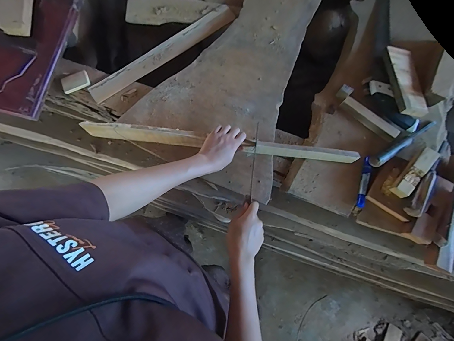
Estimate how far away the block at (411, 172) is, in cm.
57.1
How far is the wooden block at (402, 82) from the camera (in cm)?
63.6
